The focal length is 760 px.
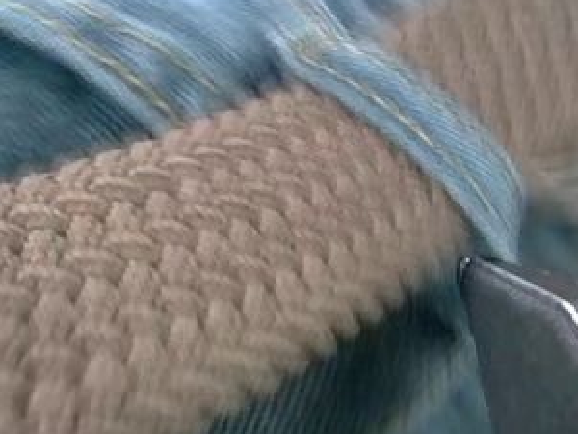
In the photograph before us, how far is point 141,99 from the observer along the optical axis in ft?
0.345

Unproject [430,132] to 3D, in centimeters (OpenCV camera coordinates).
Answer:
(1.8, -1.1, 10.2)

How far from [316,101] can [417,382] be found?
4.2 centimetres

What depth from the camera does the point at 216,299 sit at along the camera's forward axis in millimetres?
77

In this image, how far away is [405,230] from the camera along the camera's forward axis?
3.79 inches

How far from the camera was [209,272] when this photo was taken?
0.078 m

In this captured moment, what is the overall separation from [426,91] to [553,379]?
4.5 cm

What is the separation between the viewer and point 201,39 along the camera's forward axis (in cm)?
11.8

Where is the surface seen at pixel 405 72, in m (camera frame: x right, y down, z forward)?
(0.016, -0.020, 0.110)

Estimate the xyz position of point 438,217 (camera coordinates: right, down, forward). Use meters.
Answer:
(0.019, 0.000, 0.099)

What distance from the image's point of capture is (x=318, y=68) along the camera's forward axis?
0.110 meters

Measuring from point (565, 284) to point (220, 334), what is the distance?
0.039 metres

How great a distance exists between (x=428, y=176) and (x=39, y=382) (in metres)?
0.056

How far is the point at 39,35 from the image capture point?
108 mm

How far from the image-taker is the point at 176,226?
0.263 feet

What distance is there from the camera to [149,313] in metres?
0.073
